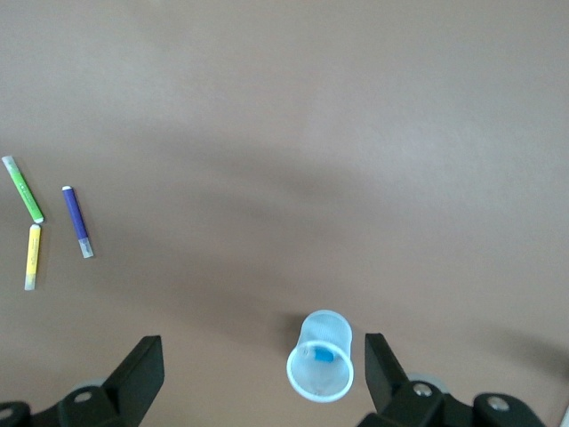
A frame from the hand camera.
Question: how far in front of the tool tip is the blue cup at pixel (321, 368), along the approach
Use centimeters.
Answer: 34.0 cm

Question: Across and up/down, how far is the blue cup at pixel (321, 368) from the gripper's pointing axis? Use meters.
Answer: right: 0.068 m, down: 0.217 m

